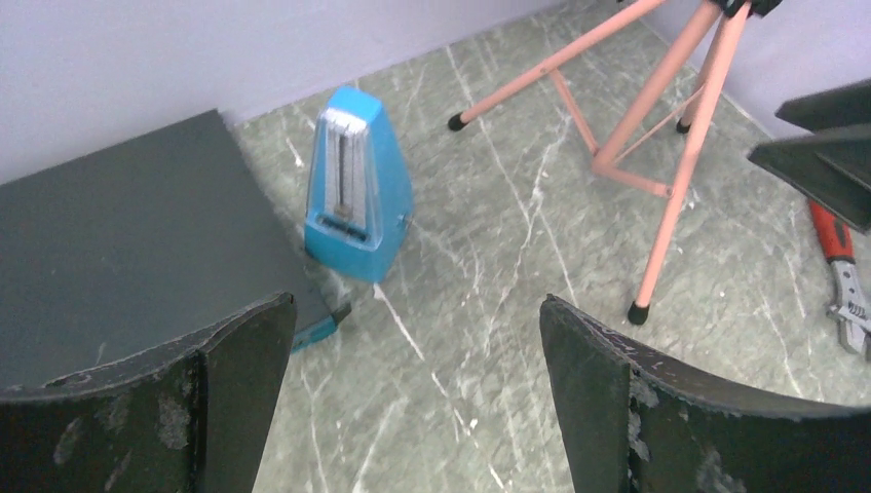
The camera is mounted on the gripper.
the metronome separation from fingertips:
25.4 centimetres
